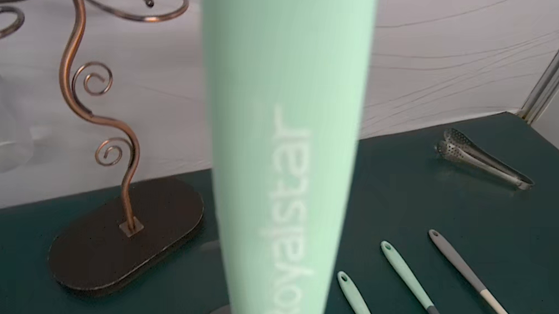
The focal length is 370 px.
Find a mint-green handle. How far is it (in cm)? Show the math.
Position in the image: (391, 253)
Edges: (383, 241), (428, 307)
Span in pixels = √((428 - 383)² + (307 - 241)²) = 80 px
Actual span ≈ 10.8 cm
Distance from the camera = focal length × actual span / span in pixels = 370 × 10.8 / 80 = 50.0 cm
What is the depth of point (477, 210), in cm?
63.3
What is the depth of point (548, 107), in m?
0.828
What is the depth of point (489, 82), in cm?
76.7
